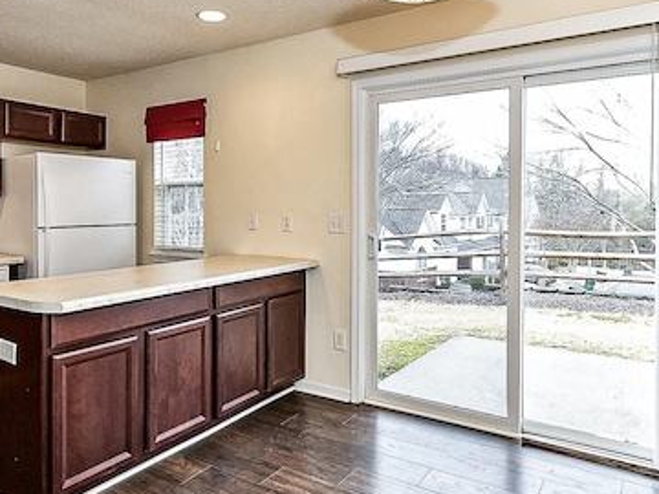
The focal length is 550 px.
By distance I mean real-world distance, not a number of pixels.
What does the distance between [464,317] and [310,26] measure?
2.04 meters

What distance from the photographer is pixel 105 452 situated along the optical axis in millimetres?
2419

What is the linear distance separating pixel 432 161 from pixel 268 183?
3.87 ft

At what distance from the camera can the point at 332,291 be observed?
3.62 meters

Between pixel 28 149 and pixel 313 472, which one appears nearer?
pixel 313 472

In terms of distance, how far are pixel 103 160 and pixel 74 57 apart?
814 mm

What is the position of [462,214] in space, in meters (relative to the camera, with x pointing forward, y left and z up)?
(3.19, -0.76, 0.19)

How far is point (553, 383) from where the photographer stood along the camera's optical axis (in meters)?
3.09

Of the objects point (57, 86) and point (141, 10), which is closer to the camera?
point (141, 10)

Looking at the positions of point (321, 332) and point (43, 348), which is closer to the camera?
point (43, 348)

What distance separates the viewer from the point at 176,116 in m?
4.15

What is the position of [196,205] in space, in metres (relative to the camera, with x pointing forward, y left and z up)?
(4.32, 1.07, 0.34)

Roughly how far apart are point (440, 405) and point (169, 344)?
1.63 meters

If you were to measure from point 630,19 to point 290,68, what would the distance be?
2.00 m

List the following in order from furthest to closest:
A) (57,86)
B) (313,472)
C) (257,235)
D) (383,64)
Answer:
(57,86) → (257,235) → (383,64) → (313,472)

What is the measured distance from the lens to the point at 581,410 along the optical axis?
3010 millimetres

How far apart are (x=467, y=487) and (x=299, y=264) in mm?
1596

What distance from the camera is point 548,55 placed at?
2.78 meters

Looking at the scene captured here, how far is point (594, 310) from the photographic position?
9.62 ft

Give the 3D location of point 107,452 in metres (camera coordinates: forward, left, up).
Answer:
(2.43, 0.98, -0.89)

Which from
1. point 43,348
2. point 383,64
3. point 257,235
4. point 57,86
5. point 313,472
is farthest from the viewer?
point 57,86

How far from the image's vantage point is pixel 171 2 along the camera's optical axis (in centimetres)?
298

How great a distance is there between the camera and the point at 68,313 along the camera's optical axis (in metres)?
2.18
